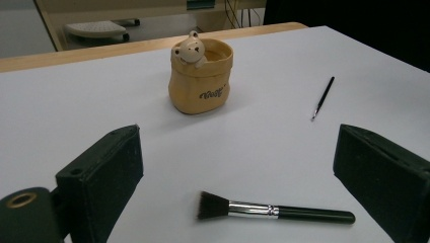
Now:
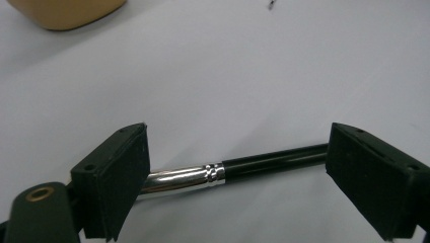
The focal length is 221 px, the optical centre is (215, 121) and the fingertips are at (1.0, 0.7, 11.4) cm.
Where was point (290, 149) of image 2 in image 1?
[318, 208]
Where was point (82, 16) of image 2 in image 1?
[203, 109]
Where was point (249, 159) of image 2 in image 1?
[293, 208]
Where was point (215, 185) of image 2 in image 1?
[271, 218]
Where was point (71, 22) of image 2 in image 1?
[194, 110]
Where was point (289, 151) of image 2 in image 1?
[318, 209]
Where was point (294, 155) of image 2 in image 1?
[321, 212]
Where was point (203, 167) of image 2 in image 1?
[266, 205]
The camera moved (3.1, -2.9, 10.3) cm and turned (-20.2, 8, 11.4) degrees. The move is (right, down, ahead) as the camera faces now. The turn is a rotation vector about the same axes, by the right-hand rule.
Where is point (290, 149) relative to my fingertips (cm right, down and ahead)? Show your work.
In image 1: (318, 208)
Lens distortion: small
With the camera's turn undone = (318, 208) rotated by (20.2, -8, -11.4) degrees = (284, 108)
Disparity in y = 108 - 149 = -41 px
Pixels from centre = 108 - 121 = -13 px
Depth = (focal length · move down - pixels from centre · move ahead) / disparity = (221 · (-2.9) - (-13) · 10.3) / (-41) = (-640.9 - (-133.9)) / (-41) = -507 / (-41) = 12.4 cm
Right of the camera = (x - centre x) · depth / focal length = (290 - 215) · 12.4 / 221 = 4.2 cm
Down from the camera = (y - centre y) · depth / focal length = (149 - 121) · 12.4 / 221 = 1.6 cm
Offset = (right, down, depth) - fingertips = (4.2, 1.6, 12.4) - (1.0, 0.7, 11.4) = (3.2, 0.9, 1.0) cm
Would closing now pinch that exact spot? maybe
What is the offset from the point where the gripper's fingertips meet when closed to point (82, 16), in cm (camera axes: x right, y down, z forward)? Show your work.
In image 1: (203, 109)
Lens distortion: small
With the camera's turn undone = (203, 109) rotated by (20.2, -8, -11.4) degrees = (158, 31)
Disparity in x = 158 - 82 = 76 px
Pixels from centre = 158 - 215 = -57 px
Depth = (focal length · move right - pixels from centre · move ahead) / disparity = (221 · 3.1 - (-57) · 10.3) / 76 = (685.1 - (-587.1)) / 76 = 1272.2 / 76 = 16.7 cm
Right of the camera ≈ -10.2 cm
Down from the camera ≈ -8.0 cm
Offset = (right, down, depth) - fingertips = (-10.2, -8.0, 16.7) - (1.0, 0.7, 11.4) = (-11.2, -8.7, 5.3) cm
Would closing now pinch that exact spot? no
